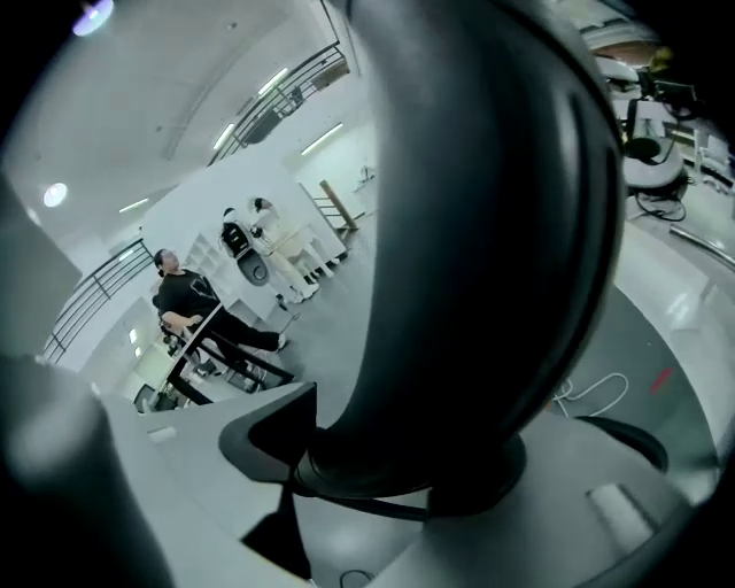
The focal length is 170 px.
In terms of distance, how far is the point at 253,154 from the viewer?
177.7cm

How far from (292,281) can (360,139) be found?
406.6 centimetres

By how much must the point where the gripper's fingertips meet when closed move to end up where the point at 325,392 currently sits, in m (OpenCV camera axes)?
(-0.249, 0.528, 0.888)

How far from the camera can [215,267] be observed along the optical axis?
2.588 metres

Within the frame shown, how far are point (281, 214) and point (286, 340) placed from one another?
5.815ft

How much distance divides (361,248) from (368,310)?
1.523 metres

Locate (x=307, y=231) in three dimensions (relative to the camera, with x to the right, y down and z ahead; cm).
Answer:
(-81.3, -92.3, 222.2)

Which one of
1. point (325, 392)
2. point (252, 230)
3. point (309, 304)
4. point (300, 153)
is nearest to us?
point (325, 392)

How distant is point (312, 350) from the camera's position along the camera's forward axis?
139.0cm

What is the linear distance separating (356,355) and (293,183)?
7.853 ft

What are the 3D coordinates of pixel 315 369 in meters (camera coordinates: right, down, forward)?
(-0.379, 0.518, 1.204)

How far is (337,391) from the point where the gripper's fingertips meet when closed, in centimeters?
99.8

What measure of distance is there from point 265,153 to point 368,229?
2.196 meters

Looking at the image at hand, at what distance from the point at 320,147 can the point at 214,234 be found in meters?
3.371

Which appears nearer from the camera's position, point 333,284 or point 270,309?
point 333,284

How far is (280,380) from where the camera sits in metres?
1.253

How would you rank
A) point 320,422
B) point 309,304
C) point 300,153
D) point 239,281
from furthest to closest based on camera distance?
point 300,153
point 239,281
point 309,304
point 320,422

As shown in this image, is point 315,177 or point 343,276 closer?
point 343,276

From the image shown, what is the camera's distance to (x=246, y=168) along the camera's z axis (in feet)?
6.073

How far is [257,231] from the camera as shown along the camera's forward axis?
164.3 cm

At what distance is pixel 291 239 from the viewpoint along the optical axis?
80.64 inches

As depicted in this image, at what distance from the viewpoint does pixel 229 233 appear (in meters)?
1.445

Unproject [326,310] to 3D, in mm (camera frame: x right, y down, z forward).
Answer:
(-412, 121, 1761)

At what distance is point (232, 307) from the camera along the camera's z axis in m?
2.689

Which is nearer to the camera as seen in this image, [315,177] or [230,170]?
[230,170]

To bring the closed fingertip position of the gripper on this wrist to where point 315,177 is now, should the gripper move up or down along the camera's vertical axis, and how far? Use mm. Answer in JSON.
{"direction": "up", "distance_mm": 3234}
